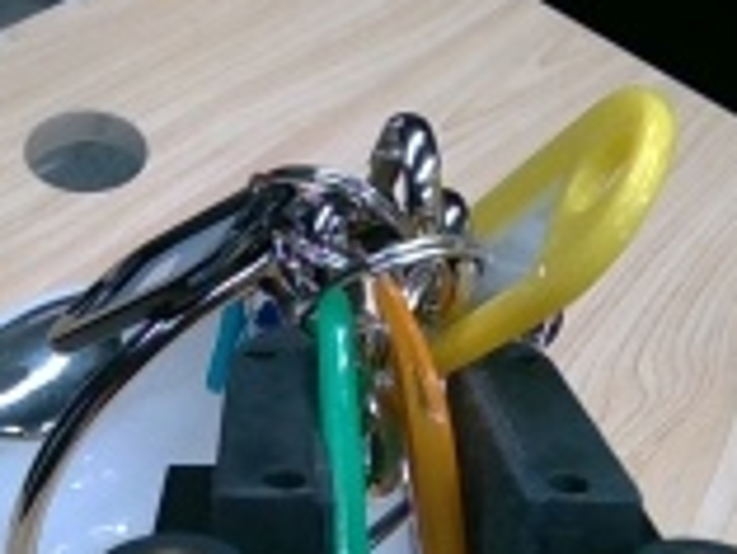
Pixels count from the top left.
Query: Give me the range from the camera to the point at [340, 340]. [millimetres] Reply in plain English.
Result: The point at [340, 340] lies at roughly 104 millimetres from the camera.
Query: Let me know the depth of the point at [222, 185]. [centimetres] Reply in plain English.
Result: The camera sees the point at [222, 185] at a depth of 41.7 centimetres.
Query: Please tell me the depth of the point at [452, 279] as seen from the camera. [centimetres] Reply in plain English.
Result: Along the camera's viewing axis, the point at [452, 279] is 11.3 centimetres out.
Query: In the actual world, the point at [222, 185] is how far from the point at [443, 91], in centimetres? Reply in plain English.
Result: In the real scene, the point at [222, 185] and the point at [443, 91] are separated by 12.4 centimetres, point to point.
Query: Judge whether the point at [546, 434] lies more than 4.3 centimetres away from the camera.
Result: Yep.
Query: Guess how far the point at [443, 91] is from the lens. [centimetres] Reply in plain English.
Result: From where the picture was taken, the point at [443, 91] is about 48.3 centimetres away.
